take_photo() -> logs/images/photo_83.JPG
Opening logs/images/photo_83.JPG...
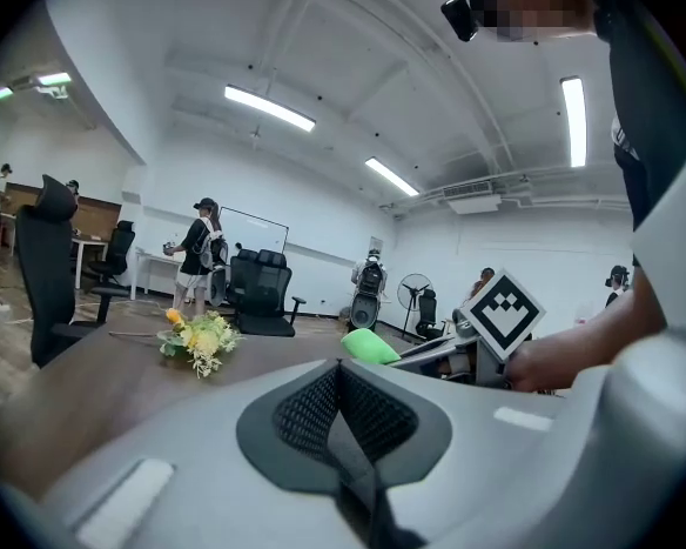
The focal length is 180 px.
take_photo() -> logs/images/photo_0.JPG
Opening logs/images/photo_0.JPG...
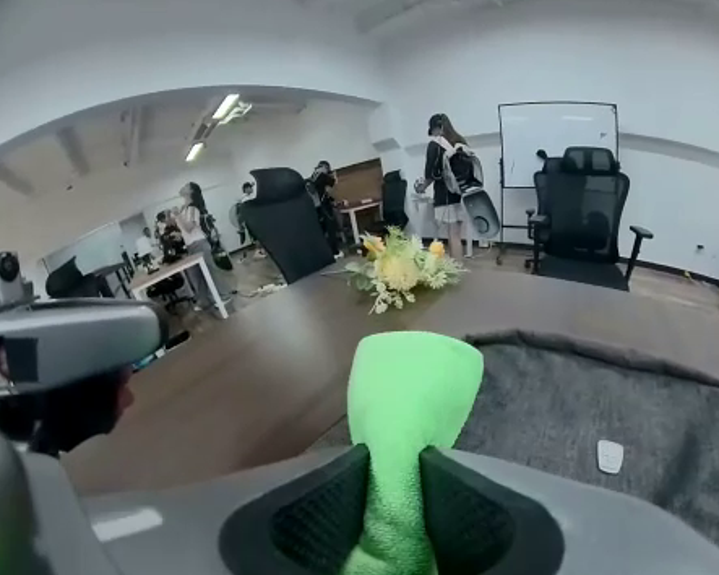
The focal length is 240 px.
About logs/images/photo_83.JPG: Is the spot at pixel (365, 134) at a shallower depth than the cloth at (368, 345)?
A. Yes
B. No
B
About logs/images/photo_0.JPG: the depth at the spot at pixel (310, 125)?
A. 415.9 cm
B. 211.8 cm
A
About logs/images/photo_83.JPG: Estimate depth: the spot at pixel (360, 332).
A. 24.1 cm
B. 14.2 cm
A
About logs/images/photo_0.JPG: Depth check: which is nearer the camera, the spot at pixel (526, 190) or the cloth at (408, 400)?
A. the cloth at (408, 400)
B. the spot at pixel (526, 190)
A
